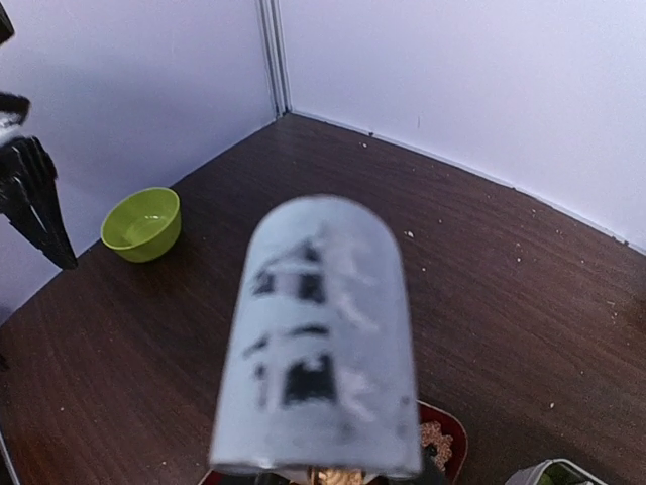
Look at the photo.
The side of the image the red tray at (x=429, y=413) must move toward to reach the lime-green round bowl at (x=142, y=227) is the left.
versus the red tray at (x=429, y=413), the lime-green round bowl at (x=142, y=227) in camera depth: farther
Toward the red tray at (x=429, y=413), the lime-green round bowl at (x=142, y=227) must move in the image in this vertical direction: down.
